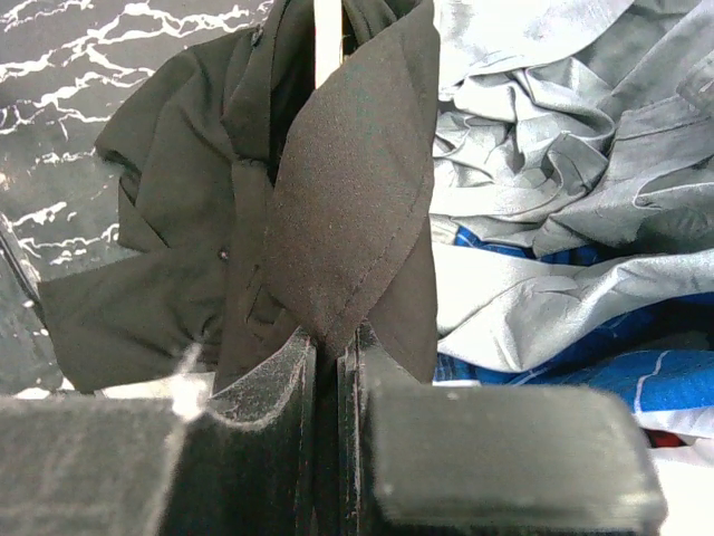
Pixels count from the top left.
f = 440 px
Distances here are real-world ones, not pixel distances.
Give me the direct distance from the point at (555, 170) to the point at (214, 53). About 35.8 cm.
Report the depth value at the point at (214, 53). About 42.2 cm.
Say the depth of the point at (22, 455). About 3.2 cm.
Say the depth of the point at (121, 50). About 41.3 cm.
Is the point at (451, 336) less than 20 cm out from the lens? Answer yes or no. No.
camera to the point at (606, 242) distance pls About 37.8 cm.
